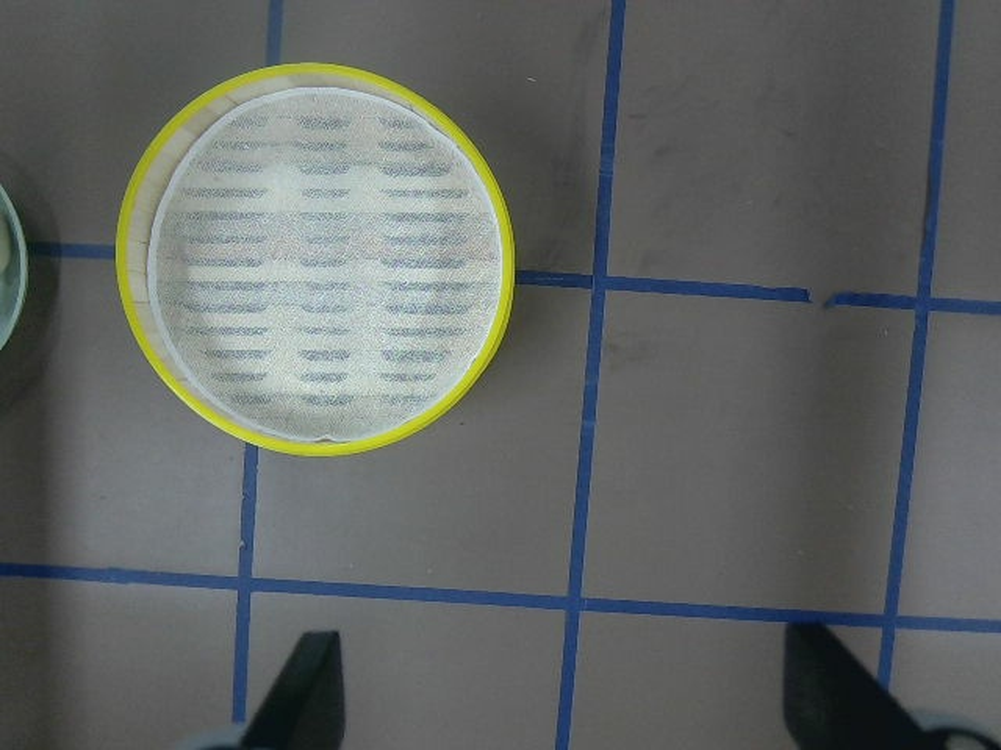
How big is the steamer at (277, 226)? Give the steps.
Real size ~ 23.1 cm
Edge pixels: (164, 127), (467, 392)
Size in pixels = sqrt((467 - 164)**2 + (392 - 127)**2) = 403 px
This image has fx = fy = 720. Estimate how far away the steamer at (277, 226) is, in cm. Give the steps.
Depth = focal length * real size / size in pixels = 720 * 23.1 / 403 = 41.3 cm
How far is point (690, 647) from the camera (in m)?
0.544
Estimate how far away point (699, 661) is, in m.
0.545
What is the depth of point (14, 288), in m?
0.500
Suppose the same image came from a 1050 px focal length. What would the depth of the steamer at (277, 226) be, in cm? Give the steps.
Depth = focal length * real size / size in pixels = 1050 * 23.1 / 403 = 60.2 cm
